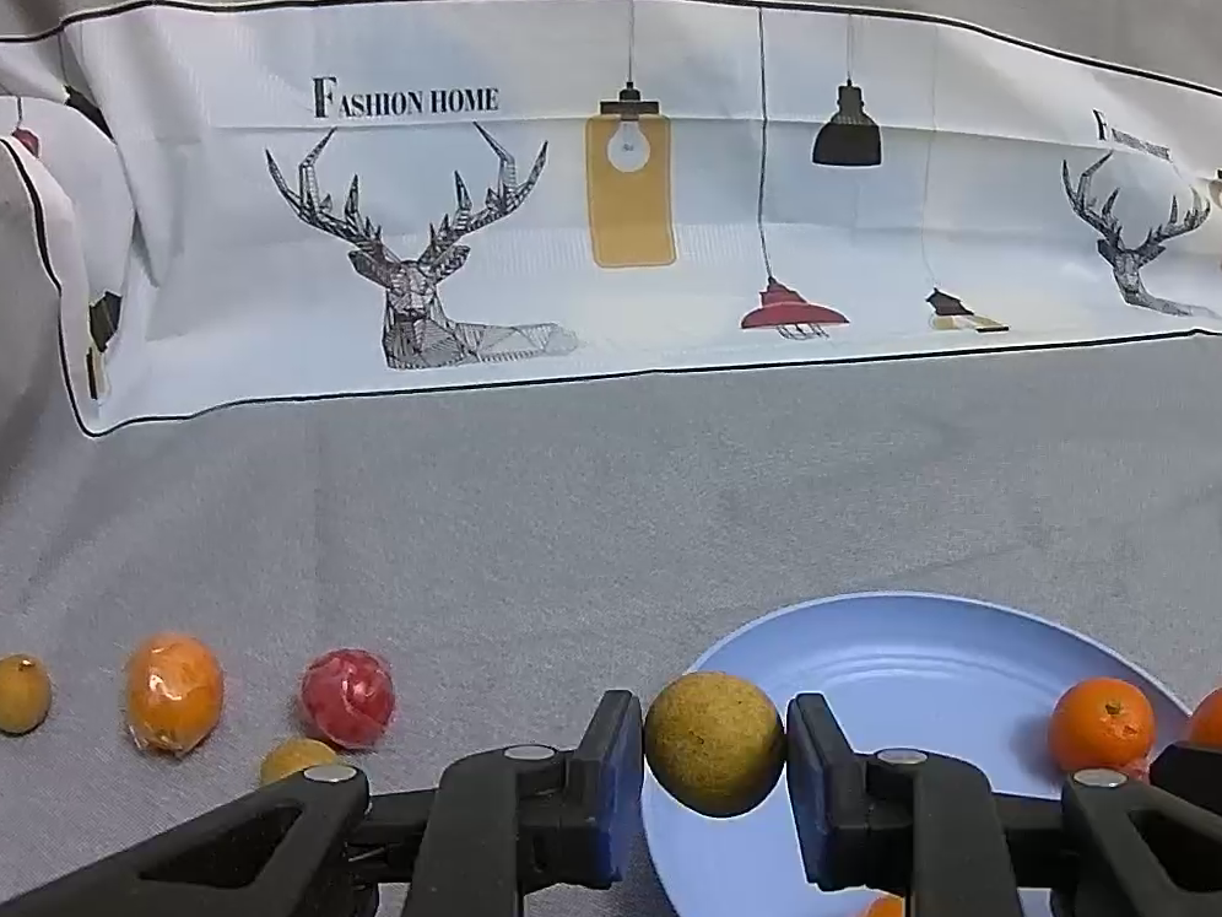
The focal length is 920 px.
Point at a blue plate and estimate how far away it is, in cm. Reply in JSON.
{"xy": [870, 645], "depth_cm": 33.3}
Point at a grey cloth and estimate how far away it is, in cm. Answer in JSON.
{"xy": [870, 485], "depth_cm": 45.8}
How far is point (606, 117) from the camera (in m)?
0.594
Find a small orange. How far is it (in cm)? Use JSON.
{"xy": [1103, 721], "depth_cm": 28.4}
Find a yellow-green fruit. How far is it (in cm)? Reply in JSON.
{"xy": [713, 743], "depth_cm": 13.6}
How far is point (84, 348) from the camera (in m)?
0.401
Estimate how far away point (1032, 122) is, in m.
0.686
